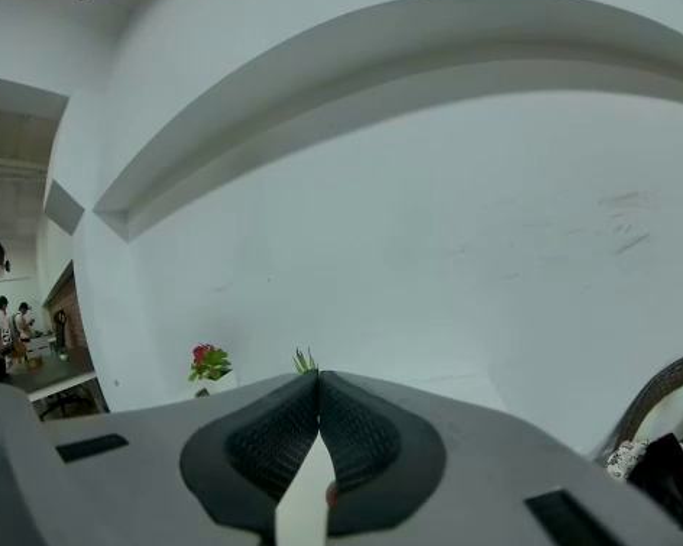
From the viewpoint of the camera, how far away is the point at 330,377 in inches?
4.07

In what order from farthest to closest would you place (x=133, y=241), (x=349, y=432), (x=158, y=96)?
(x=133, y=241) → (x=158, y=96) → (x=349, y=432)

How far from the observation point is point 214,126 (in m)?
0.48

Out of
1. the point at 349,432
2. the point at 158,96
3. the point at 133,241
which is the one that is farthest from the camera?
the point at 133,241

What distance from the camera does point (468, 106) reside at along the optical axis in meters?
0.38

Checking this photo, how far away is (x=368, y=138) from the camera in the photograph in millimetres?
440

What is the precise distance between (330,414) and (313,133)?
1.820 feet

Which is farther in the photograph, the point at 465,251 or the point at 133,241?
the point at 133,241

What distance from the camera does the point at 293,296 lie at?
0.52 metres

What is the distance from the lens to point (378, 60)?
399mm

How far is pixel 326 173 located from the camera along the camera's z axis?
0.47 metres

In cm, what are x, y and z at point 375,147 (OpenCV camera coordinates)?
(8.0, -27.5, 43.8)

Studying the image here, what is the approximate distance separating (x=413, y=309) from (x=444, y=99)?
18.41 inches

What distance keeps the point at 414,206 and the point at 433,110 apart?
225 millimetres

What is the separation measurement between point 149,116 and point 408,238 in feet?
2.64

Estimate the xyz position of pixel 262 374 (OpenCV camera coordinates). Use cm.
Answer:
(-21.7, 29.0, 56.7)

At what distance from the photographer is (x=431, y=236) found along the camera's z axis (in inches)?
16.87

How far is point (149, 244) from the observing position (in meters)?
0.68

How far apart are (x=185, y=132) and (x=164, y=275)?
1.682 ft

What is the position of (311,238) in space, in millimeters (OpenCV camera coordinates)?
(-68, -80, 494)

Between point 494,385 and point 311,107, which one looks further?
point 311,107

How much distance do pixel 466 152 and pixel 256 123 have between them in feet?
1.76

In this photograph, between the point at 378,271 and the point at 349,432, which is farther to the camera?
the point at 378,271
